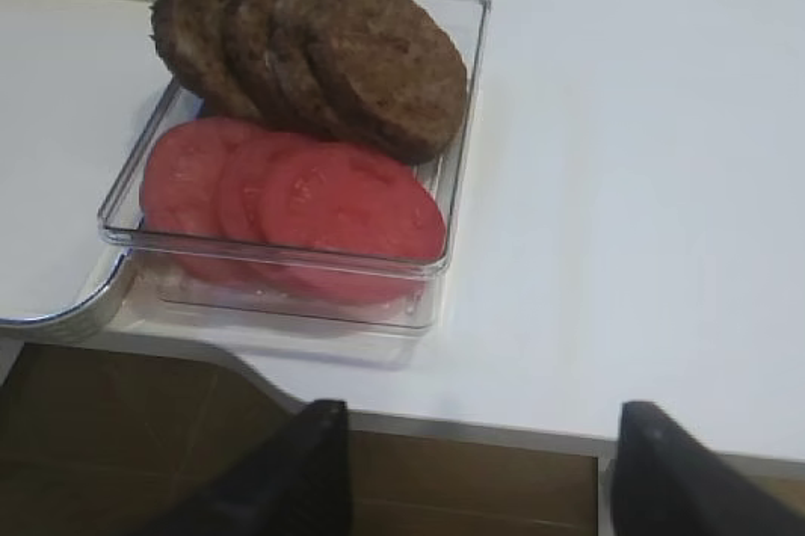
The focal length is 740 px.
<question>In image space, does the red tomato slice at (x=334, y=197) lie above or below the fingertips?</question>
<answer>above</answer>
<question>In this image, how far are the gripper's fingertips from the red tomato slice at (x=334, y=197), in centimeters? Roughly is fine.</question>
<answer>approximately 21 centimeters</answer>
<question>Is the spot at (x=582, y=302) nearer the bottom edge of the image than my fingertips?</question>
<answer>no</answer>
